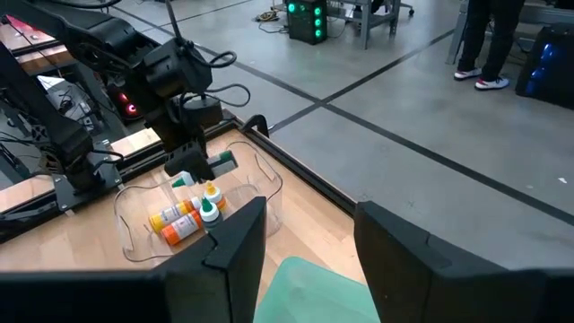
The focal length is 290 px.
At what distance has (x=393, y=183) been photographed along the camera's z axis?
1.762 m

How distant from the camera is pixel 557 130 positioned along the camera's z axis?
1982mm

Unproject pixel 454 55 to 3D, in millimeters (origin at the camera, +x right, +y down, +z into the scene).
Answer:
(1646, -1014, 2822)

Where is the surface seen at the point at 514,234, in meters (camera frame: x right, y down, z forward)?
(1.136, 0.374, 1.435)

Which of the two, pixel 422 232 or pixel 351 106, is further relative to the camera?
pixel 351 106

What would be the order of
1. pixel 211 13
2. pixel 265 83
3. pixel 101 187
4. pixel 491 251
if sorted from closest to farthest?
1. pixel 101 187
2. pixel 491 251
3. pixel 265 83
4. pixel 211 13

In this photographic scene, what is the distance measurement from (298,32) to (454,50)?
5.748 feet

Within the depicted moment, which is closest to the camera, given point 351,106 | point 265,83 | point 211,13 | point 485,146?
point 485,146

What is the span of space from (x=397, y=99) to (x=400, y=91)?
13.5 centimetres

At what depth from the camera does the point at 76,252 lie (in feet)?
1.752

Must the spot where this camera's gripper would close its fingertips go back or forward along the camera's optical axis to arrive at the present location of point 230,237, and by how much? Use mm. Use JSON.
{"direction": "back", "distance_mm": 37}

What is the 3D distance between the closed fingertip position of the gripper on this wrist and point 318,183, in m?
0.492

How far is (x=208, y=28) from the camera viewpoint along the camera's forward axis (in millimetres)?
4407

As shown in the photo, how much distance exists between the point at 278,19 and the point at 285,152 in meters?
4.306

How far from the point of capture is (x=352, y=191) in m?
1.739

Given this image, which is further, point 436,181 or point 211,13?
point 211,13

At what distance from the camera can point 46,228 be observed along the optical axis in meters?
0.583

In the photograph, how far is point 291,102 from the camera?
2582mm

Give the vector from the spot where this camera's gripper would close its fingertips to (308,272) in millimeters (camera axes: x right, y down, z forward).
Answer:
(24, 147, 317)

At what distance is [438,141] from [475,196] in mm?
507

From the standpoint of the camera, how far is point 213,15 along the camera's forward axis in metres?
4.888

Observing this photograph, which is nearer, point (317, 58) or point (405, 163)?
point (405, 163)

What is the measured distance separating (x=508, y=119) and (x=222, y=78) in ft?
8.368

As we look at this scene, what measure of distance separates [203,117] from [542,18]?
112.44 inches

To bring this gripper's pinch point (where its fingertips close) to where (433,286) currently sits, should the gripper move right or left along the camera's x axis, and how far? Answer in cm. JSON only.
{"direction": "right", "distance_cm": 1.9}

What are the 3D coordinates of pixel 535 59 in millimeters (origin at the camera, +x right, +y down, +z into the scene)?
(1886, -749, 2179)

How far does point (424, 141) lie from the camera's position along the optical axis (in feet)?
6.668
